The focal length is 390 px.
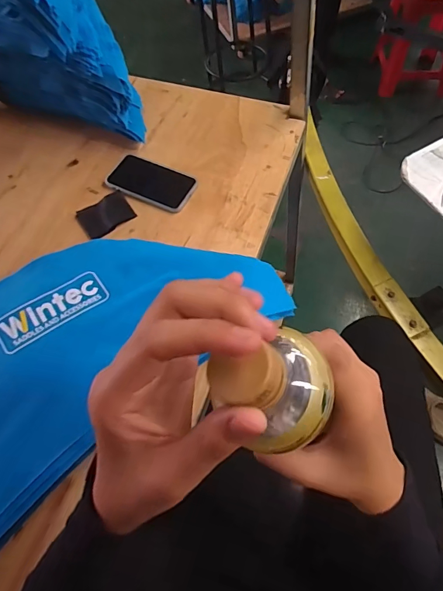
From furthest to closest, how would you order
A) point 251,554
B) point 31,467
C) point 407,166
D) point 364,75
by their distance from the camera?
point 364,75
point 407,166
point 251,554
point 31,467

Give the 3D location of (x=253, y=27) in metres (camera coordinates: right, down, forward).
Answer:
(0.155, -1.290, 1.701)

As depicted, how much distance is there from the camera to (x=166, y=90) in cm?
73.5

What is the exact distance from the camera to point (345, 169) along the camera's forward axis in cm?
157.5

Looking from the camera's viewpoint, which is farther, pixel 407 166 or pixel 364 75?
pixel 364 75

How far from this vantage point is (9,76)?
0.675 metres

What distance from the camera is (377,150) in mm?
1593

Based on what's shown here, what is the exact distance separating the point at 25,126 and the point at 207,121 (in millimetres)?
335

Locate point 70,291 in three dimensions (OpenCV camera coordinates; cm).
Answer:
(-18.4, -0.9, 51.1)

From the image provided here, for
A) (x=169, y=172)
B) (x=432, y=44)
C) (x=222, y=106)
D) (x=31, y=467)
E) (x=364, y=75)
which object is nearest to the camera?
(x=31, y=467)

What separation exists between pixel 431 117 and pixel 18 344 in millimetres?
2180

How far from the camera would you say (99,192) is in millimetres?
650

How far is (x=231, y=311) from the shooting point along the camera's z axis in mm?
169

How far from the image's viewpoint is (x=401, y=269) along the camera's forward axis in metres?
1.163

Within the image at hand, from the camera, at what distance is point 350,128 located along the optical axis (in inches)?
67.39

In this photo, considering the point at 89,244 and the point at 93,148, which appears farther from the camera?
the point at 93,148

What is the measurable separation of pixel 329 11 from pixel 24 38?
136.9 cm

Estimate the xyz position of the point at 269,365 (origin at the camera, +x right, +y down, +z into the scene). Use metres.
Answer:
(0.020, 0.027, 0.159)

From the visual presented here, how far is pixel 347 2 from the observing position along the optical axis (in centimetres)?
196.0

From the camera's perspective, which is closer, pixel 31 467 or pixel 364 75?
pixel 31 467

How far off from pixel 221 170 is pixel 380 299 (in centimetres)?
34.6

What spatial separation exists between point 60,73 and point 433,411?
1.229 m

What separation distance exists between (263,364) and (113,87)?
0.573 meters
